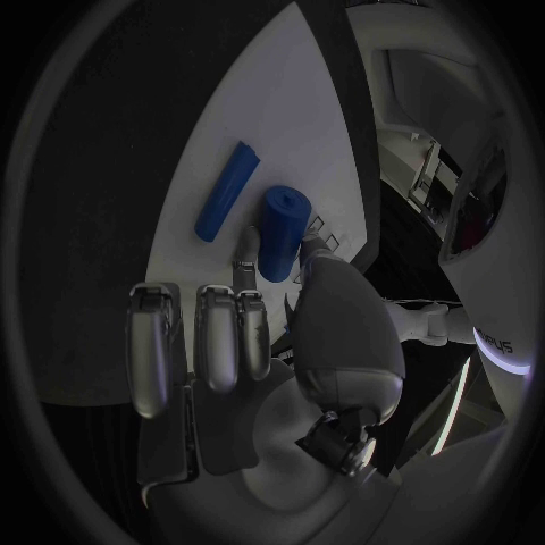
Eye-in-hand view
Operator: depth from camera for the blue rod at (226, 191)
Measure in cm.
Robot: 8.1 centimetres
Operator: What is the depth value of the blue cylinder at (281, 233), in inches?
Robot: 4.0 inches
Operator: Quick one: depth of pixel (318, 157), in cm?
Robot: 11.1 centimetres
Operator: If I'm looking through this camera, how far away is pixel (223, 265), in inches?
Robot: 5.1 inches
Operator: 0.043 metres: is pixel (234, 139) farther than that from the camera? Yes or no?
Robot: yes
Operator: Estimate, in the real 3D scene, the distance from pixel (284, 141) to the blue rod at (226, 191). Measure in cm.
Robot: 4.9 centimetres
